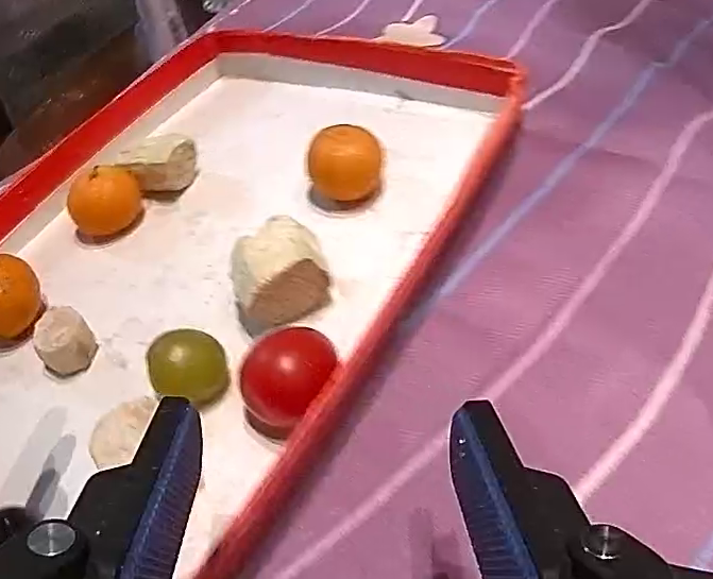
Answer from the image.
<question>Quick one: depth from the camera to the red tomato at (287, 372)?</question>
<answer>Around 0.191 metres</answer>
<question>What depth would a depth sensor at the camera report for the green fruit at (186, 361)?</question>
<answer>Around 0.206 metres</answer>
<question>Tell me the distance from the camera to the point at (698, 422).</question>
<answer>Around 0.186 metres</answer>
